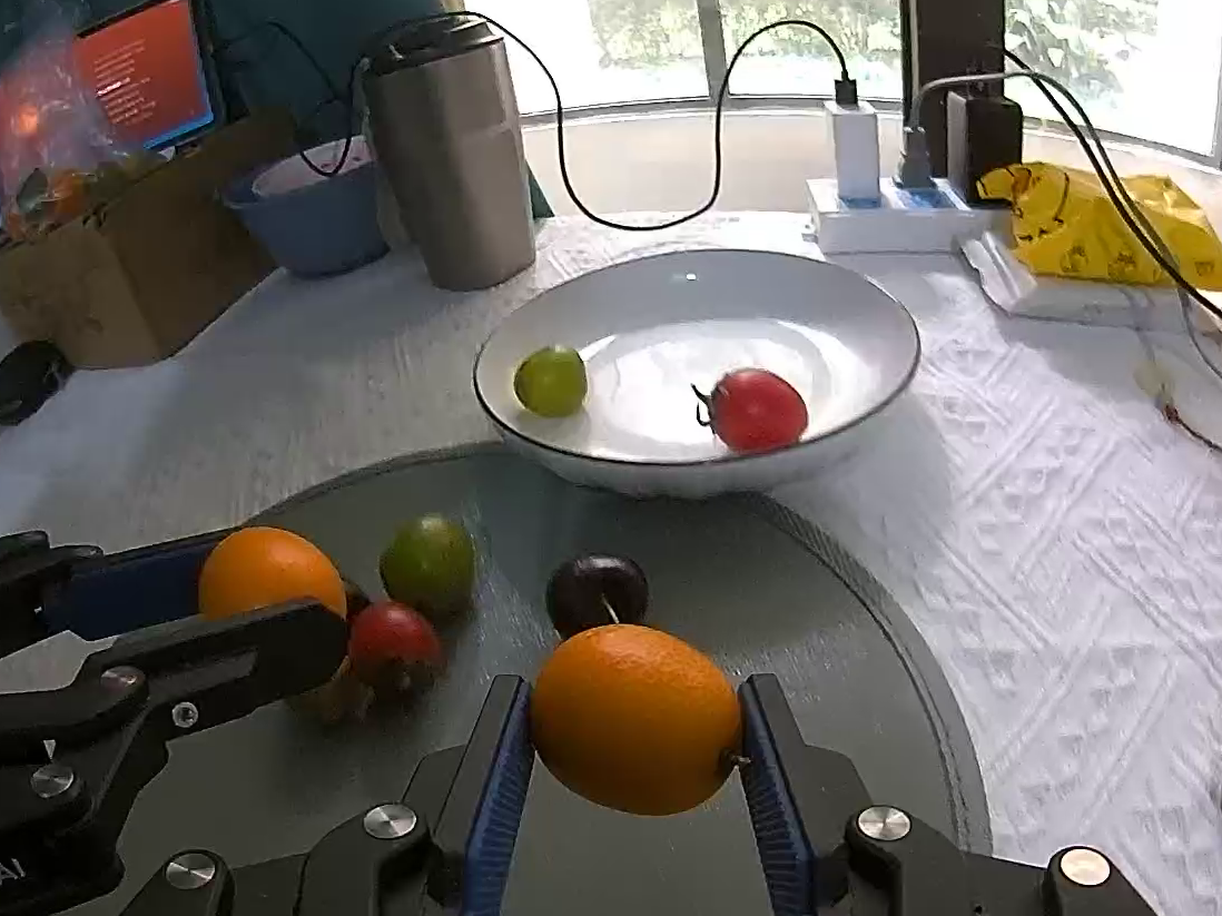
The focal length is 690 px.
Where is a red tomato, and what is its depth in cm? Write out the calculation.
Position in the image: (760, 410)
Edge pixels: (700, 422), (803, 399)
Span in the image = √((803 − 700)² + (422 − 399)²) = 106 px
Physical span ≈ 3.6 cm
Distance from the camera = focal length × physical span ÷ span in the image = 690 × 3.6 ÷ 106 = 23.4 cm
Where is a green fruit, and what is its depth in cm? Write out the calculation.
Position in the image: (551, 382)
Edge pixels: (513, 382), (588, 382)
Span in the image = 588 − 513 = 75 px
Physical span ≈ 2.9 cm
Distance from the camera = focal length × physical span ÷ span in the image = 690 × 2.9 ÷ 75 = 26.7 cm
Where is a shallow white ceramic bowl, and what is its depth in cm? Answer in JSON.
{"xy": [866, 309], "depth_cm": 27.6}
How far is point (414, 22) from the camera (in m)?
0.32
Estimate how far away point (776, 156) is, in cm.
167.9
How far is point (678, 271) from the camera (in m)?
0.33
